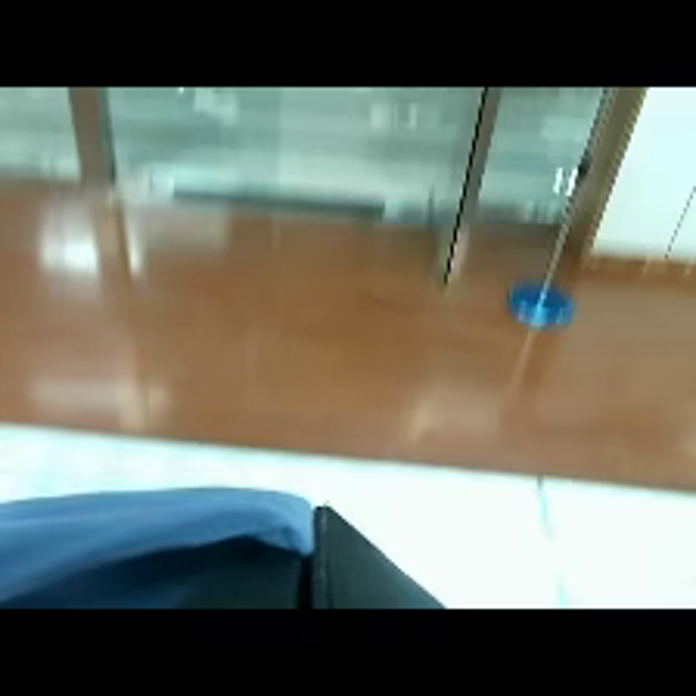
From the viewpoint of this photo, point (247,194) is 1.40 m away.
